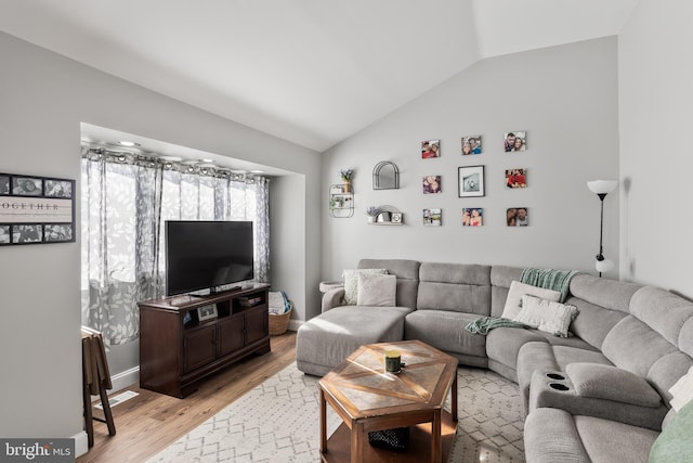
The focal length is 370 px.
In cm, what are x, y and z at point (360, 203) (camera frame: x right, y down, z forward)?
(18, -37, 491)

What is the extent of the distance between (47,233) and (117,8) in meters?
1.32

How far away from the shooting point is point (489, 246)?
4.25 metres

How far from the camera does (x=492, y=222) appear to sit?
4.23 m

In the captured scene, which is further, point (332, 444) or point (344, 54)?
point (344, 54)

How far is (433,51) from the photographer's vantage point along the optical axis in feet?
12.2

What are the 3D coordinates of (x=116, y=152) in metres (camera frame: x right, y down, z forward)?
(-1.91, -0.65, 3.06)

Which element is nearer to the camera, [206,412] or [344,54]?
[206,412]

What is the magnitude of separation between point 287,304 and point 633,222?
12.5 feet

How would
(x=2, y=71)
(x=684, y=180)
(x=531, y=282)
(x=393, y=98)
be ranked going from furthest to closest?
(x=393, y=98)
(x=531, y=282)
(x=684, y=180)
(x=2, y=71)

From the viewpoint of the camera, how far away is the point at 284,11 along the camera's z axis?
2465mm

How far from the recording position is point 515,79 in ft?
13.5

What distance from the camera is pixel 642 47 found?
3.10 m

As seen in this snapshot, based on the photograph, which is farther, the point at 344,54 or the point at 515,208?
the point at 515,208

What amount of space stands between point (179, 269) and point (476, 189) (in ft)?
10.7

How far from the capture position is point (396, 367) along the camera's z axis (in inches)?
89.6

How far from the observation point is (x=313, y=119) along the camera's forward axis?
163 inches

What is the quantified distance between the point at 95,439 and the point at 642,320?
3.69 m

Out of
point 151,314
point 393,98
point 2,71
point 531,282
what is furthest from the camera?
point 393,98

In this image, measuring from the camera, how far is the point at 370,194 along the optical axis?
15.8 ft

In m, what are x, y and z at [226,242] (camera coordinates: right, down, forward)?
(-1.20, 0.11, 3.72)

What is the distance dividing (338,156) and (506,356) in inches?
126

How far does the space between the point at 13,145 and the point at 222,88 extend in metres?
1.48
